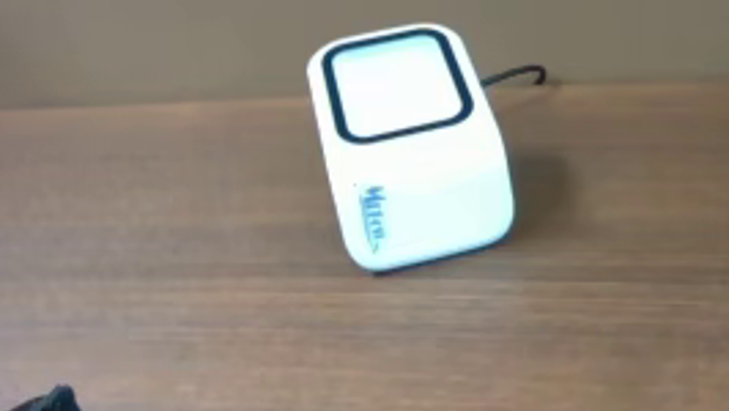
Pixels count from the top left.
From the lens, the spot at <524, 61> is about 62 centimeters away.
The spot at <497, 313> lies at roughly 42 centimeters from the camera.
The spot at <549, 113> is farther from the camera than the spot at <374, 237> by 13 centimeters.
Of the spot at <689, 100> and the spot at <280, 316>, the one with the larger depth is the spot at <689, 100>.
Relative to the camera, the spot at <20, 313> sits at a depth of 51 centimeters.
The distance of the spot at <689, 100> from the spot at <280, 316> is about 30 centimeters.
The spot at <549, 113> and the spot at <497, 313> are 21 centimeters apart.
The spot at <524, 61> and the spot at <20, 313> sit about 35 centimeters from each other.
